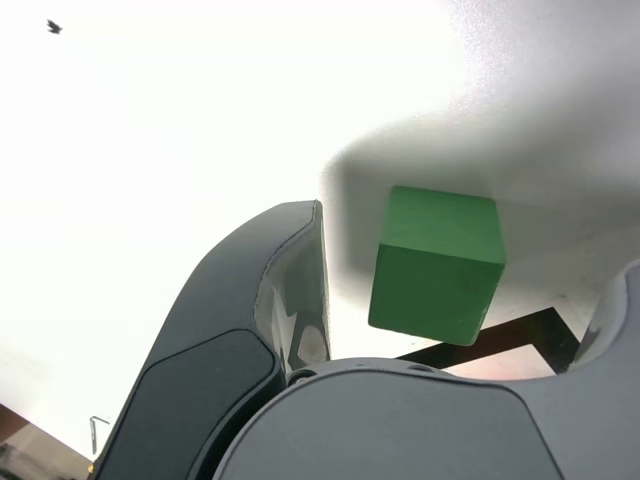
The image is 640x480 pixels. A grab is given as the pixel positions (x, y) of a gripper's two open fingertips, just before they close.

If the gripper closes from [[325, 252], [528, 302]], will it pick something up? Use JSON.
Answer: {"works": true}

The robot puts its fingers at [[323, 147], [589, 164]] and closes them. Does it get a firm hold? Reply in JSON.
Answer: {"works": false, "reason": "misses"}

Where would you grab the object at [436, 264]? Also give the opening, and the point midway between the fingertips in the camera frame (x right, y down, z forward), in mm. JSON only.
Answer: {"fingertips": [[356, 234], [512, 260]], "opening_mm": 61, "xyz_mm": [46, 3, 156]}

